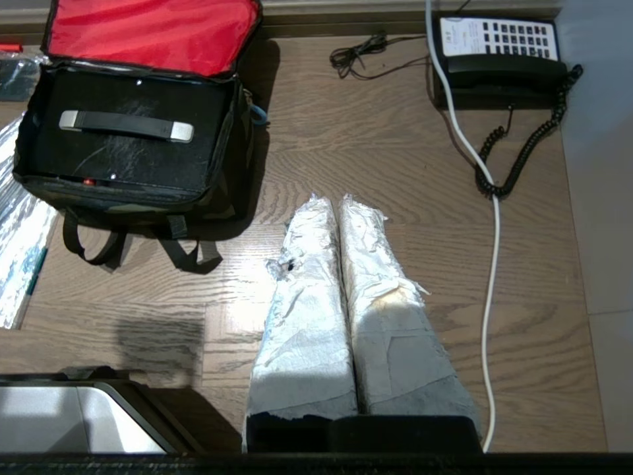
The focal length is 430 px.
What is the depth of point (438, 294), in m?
0.687
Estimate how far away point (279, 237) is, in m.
0.724
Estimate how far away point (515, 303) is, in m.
0.677
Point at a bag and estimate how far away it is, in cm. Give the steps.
Location: (134, 142)
Edges: (21, 124), (253, 137)
Span in pixels = sqrt((253 - 21)^2 + (137 - 124)^2) = 232 px
Real span ≈ 33.6 cm
Distance = focal length * real span / span in pixels = 430 * 33.6 / 232 = 62.3 cm
